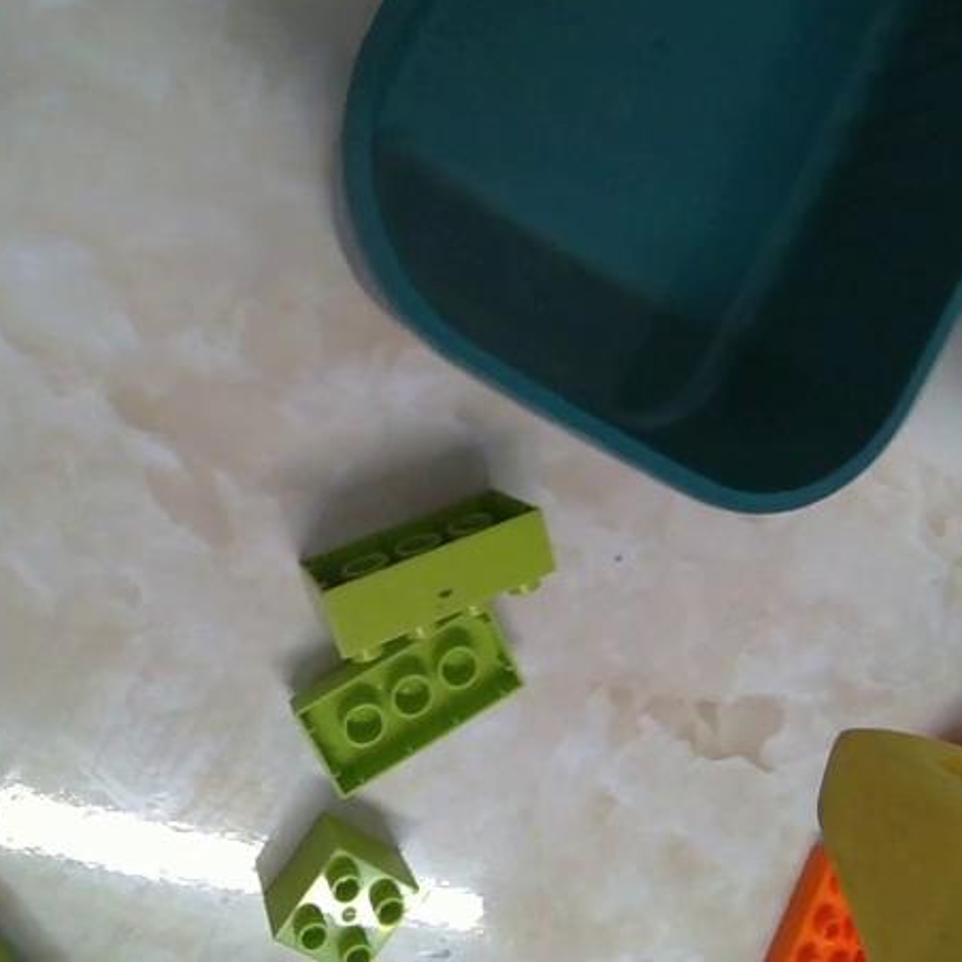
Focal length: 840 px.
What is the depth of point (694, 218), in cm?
25.9
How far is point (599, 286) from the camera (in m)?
0.253
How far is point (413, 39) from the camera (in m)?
0.226
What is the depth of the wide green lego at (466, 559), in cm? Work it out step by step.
Real size ≈ 6.3 cm
Endpoints: (325, 614), (546, 529)
Size in the image = sqrt((546 - 325)^2 + (614 - 529)^2) = 237 px
Depth = focal length * real size / size in the image = 840 * 6.3 / 237 = 22.3 cm
